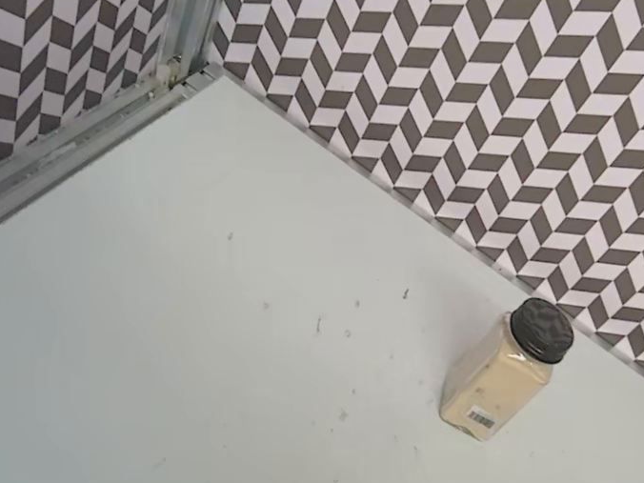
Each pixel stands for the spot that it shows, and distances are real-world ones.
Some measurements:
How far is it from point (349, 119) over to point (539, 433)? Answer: Around 319 mm, point to point.
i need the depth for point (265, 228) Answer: It's roughly 509 mm from the lens.
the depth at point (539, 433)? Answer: Close to 487 mm.
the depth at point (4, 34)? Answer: Maybe 445 mm.
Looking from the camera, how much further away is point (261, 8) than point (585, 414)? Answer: That's about 92 mm.
